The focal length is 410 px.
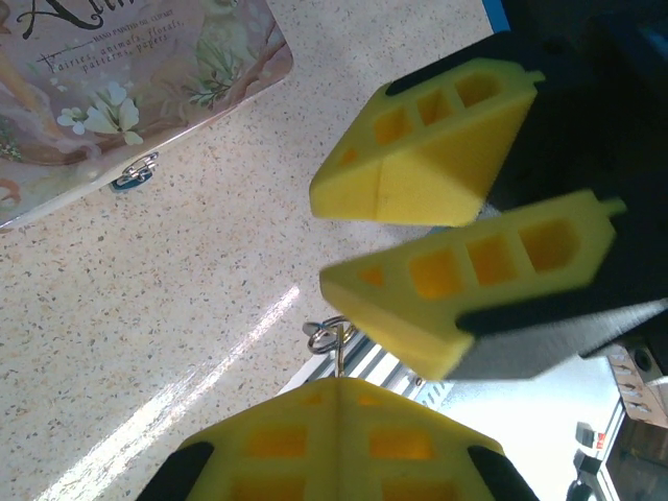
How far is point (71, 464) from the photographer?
0.27 metres

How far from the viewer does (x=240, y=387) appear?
336 millimetres

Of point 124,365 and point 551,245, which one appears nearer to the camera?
point 551,245

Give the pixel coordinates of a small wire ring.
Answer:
(327, 336)

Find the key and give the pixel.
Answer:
(340, 360)

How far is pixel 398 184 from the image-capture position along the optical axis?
11.6cm

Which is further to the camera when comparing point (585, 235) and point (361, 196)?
point (361, 196)

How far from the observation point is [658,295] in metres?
0.07

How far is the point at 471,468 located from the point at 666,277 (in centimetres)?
4.9

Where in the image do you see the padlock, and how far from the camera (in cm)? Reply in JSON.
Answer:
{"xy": [134, 173], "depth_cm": 22.7}

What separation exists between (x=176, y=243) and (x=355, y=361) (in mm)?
209

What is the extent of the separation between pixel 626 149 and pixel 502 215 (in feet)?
0.13

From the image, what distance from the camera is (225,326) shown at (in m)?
0.33

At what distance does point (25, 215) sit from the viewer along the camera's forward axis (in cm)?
18.6

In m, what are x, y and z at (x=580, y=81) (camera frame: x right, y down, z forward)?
(0.061, -0.041, 0.099)

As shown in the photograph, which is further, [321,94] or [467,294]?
[321,94]

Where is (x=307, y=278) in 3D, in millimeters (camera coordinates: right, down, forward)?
(-24, 26, 374)

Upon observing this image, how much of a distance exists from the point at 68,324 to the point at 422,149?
266 mm

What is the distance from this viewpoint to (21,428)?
9.90 inches

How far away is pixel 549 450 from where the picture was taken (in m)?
0.63
